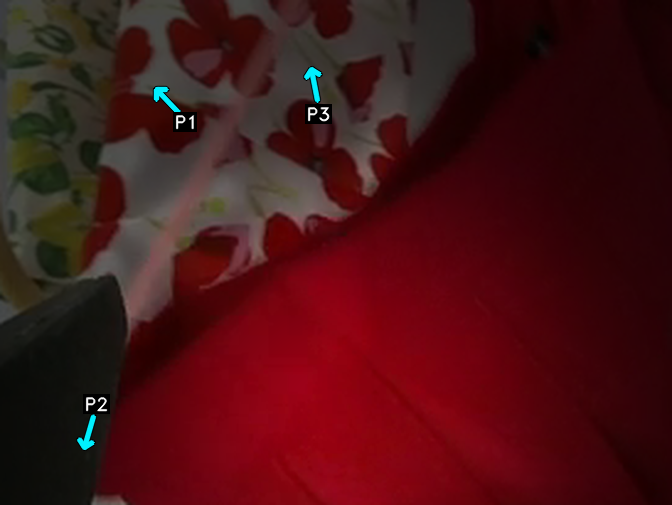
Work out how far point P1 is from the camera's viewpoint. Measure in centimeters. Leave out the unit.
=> 45.7
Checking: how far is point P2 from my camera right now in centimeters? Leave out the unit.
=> 14.1
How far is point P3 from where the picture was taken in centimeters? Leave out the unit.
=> 52.0
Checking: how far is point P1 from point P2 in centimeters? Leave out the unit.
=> 33.7
